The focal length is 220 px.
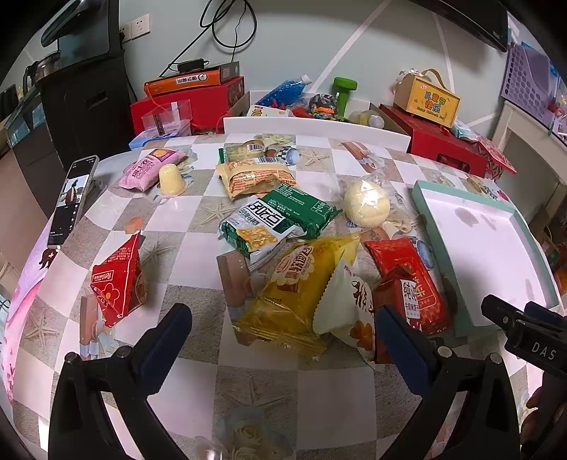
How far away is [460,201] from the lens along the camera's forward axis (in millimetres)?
275

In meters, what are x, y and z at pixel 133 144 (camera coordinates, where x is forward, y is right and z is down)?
(0.397, -0.359, -0.240)

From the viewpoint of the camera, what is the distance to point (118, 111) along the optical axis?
390mm

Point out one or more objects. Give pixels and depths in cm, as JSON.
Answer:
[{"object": "round bun", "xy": [366, 203], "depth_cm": 22.4}, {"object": "yellow packet", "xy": [301, 283], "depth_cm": 13.8}, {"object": "red pouch", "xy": [118, 283], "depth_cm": 12.9}, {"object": "white packet", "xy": [349, 301], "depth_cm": 13.6}, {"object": "counter", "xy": [184, 226], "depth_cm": 23.1}, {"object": "green packet", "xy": [279, 216], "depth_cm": 20.9}]

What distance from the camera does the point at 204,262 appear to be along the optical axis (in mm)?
203

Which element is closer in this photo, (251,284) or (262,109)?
(251,284)

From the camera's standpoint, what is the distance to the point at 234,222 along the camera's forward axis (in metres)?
0.20

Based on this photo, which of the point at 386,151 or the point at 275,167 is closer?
the point at 275,167

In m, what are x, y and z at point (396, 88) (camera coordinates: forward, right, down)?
(0.509, 0.378, -0.513)

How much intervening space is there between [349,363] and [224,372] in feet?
0.32

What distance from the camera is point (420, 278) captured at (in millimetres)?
186

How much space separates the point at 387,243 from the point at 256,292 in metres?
0.15

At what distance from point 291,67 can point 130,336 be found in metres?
0.74

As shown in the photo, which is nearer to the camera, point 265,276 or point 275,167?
point 265,276

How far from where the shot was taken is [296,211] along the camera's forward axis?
219 mm

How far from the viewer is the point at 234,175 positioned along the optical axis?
237 millimetres

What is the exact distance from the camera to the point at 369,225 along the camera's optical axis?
0.23 meters

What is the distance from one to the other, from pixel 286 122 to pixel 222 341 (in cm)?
38.9
